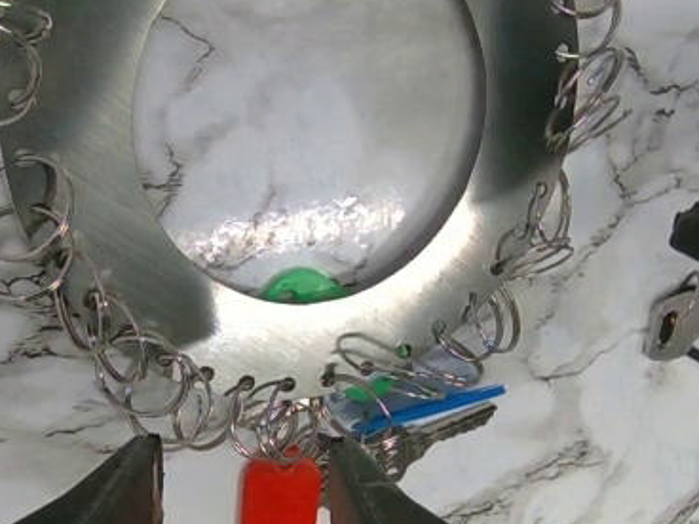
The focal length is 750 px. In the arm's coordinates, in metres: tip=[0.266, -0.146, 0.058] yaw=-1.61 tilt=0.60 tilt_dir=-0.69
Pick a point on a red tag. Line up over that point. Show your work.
Red tag: pixel (280, 494)
Where the gripper would land: (179, 368)
Offset right in the image ≈ 0.027 m
Offset up in the image ≈ -0.043 m
Image right, in the arm's axes = (cos(yaw), sin(yaw)) = (cos(-1.61), sin(-1.61)) = (-0.039, -0.999)
Image up, in the arm's axes = (-sin(yaw), cos(yaw)) = (0.999, -0.039)
Move = offset right · image right + offset up · image up = 0.027 · (-0.039, -0.999) + (-0.043) · (0.999, -0.039) = (-0.044, -0.025) m
New position = tip + move = (0.266, -0.146) + (-0.044, -0.025) = (0.222, -0.171) m
Distance to move = √((-0.044)² + (-0.025)²) = 0.051 m
Lined up before moving (within 0.02 m)? 0.051 ≥ 0.02, so no
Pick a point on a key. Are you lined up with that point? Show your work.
Key: pixel (684, 318)
Where the gripper would land: (179, 368)
Offset right in the image ≈ 0.172 m
Offset up in the image ≈ -0.008 m, after correcting for the viewing angle (in raw pixels, the point is above the landing spot)
Image right, in the arm's axes = (cos(yaw), sin(yaw)) = (cos(-1.61), sin(-1.61)) = (-0.039, -0.999)
Image up, in the arm's axes = (-sin(yaw), cos(yaw)) = (0.999, -0.039)
Move = offset right · image right + offset up · image up = 0.172 · (-0.039, -0.999) + (-0.008) · (0.999, -0.039) = (-0.015, -0.172) m
New position = tip + move = (0.266, -0.146) + (-0.015, -0.172) = (0.251, -0.318) m
Distance to move = √((-0.015)² + (-0.172)²) = 0.173 m
Lined up (within 0.02 m)? 0.173 ≥ 0.02, so no
